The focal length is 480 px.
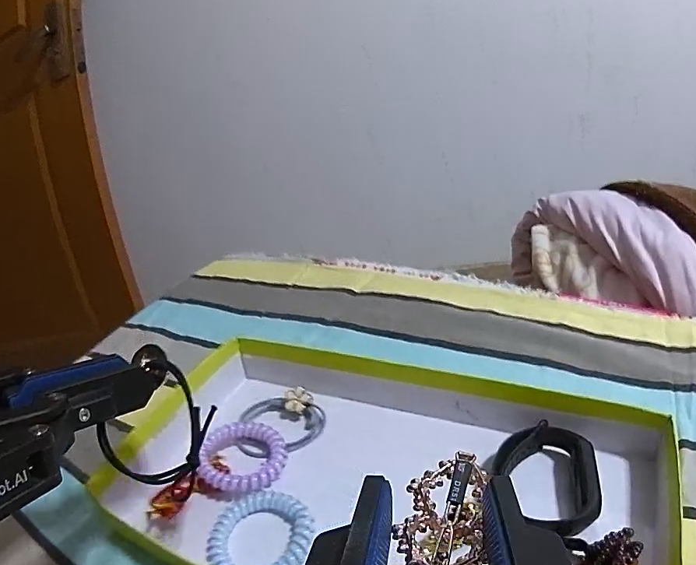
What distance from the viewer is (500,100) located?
118.4 cm

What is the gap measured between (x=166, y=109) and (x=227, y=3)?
0.322 m

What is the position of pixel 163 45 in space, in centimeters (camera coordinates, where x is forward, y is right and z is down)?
(111.4, -51.2, -65.0)

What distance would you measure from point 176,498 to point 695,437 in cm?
29.8

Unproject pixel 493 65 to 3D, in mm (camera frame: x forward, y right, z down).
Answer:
(1144, 353, -591)

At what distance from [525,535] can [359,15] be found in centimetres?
125.2

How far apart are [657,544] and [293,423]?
0.213 meters

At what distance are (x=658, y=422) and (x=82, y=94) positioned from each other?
1.075 m

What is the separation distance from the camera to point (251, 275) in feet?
1.610

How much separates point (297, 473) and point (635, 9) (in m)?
1.454

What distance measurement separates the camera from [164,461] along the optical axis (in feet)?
0.865

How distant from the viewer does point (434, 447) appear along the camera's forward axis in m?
0.247

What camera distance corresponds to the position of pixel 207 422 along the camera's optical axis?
28.7 centimetres

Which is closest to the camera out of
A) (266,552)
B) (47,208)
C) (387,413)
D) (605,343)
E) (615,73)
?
(266,552)

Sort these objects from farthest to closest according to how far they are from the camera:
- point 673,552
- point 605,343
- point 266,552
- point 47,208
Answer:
point 47,208 → point 605,343 → point 266,552 → point 673,552

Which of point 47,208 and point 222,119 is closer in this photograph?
point 47,208

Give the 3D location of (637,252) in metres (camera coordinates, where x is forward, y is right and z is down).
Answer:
(0.489, 0.333, -0.048)

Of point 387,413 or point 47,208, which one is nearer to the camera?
point 387,413

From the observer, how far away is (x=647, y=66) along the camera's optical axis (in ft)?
3.631

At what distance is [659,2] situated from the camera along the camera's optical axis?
1.011m

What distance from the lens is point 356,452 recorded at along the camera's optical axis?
0.828 ft

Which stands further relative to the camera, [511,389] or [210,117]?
[210,117]

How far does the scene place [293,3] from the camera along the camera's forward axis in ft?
3.532
